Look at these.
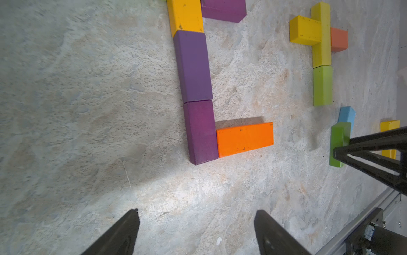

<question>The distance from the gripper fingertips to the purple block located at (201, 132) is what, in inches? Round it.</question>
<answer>Around 3 inches, I'd say.</answer>
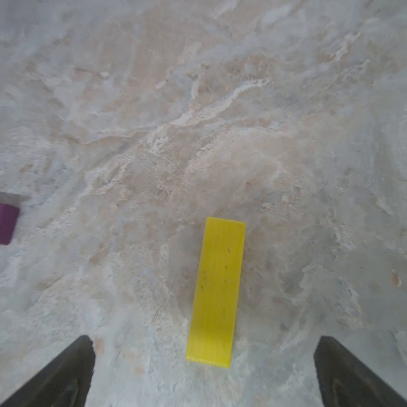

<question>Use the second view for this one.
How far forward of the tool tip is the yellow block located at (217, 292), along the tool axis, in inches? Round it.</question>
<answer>Approx. 2 inches.</answer>
